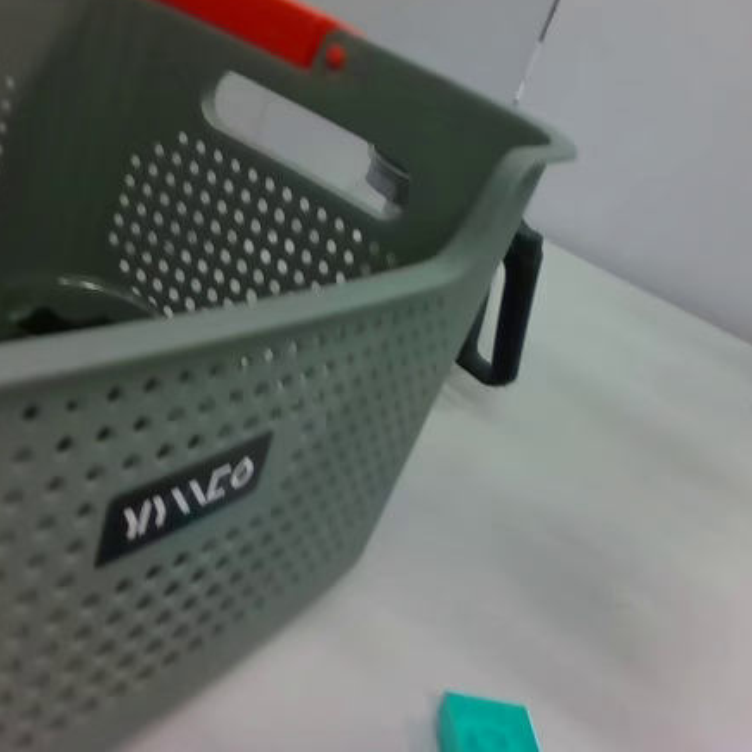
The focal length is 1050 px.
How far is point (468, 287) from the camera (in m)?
0.35
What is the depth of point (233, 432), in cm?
26.4
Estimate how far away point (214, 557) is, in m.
0.29
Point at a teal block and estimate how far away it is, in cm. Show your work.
Position in the image: (475, 725)
Edges: (438, 721), (530, 721)
Apparent size = 530 - 438 = 92 px
Actual size ≈ 3.3 cm
Distance = focal length × actual size / apparent size = 1050 × 3.3 / 92 = 37.7 cm
